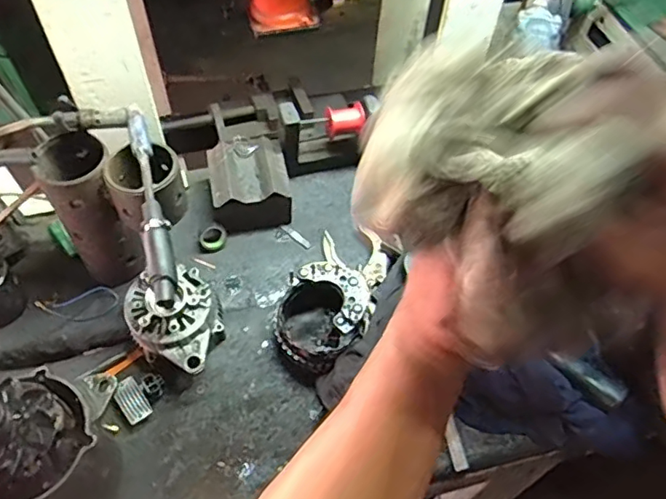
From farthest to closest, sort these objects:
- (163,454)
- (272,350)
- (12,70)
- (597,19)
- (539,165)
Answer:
(12,70) > (597,19) > (272,350) > (163,454) > (539,165)

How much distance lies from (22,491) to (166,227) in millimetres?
296

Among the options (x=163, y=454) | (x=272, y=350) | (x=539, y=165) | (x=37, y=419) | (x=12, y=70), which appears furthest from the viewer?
(x=12, y=70)

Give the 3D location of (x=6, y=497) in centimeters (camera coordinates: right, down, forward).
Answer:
(-31.8, 24.1, 51.7)

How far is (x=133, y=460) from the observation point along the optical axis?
0.691 m

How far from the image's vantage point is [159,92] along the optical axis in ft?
4.113

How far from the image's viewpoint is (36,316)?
30.57 inches

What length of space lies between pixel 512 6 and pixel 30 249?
114.0 cm

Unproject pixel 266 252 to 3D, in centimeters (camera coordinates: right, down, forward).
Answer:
(-10.8, 0.5, 86.9)

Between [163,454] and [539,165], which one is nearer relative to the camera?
[539,165]

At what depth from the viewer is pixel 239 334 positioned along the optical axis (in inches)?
30.93

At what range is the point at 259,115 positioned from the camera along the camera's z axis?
119.3cm

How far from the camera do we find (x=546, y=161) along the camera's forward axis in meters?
0.241

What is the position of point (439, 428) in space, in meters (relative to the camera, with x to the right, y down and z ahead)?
(0.065, 0.110, 0.338)

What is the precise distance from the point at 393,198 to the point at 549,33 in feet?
1.775

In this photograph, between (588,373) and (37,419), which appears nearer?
(37,419)

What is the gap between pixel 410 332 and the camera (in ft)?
1.065

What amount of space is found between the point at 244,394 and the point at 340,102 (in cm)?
81.6

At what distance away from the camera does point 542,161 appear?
0.792ft

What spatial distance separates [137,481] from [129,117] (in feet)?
1.496

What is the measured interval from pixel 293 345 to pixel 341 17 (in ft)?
7.842

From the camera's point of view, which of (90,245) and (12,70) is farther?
(12,70)

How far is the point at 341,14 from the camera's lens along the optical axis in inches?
107.02
